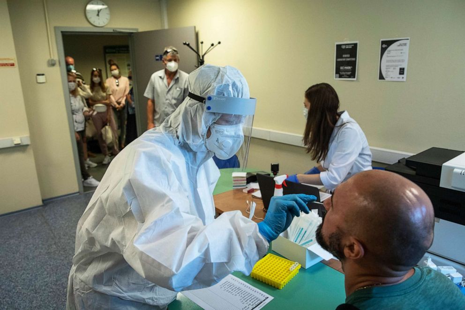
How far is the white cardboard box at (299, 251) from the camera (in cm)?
138.7
